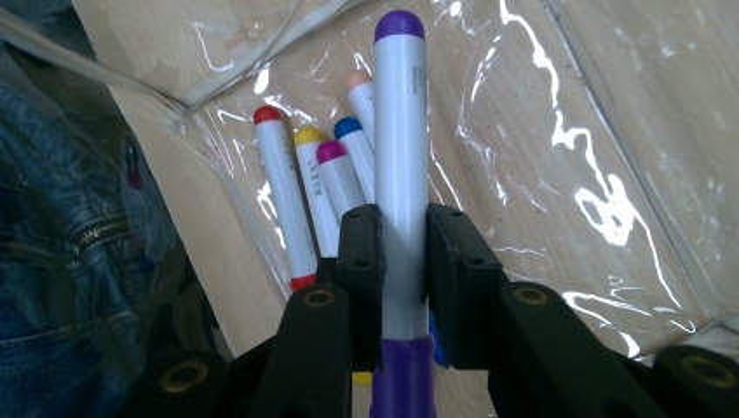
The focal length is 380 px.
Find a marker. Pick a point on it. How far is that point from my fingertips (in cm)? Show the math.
Where the fingertips would meet: at (398, 231), depth ~ 11.2 cm
Marker: at (267, 121), depth ~ 19.8 cm
Ahead = object depth - fingertip depth = 19.8 - 11.2 = 8.6 cm
Right of the fingertips ~ -6.2 cm
Down from the fingertips ~ -5.3 cm
Total distance = sqrt(ahead**2 + right**2 + down**2) = sqrt(8.6**2 + (-6.2)**2 + (-5.3)**2) = 11.9 cm
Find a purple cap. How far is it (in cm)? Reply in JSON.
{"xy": [401, 26], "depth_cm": 12.1}
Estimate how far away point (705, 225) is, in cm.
19.1
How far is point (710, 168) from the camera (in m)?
0.190
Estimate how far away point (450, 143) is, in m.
0.200
